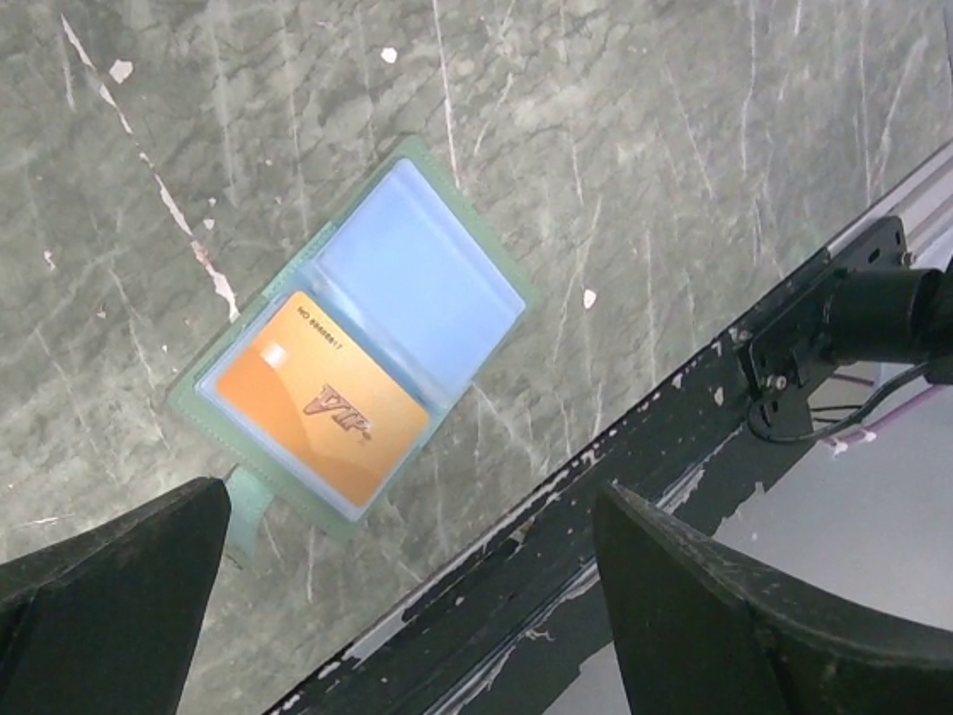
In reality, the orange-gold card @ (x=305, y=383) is 2.1 in wide.
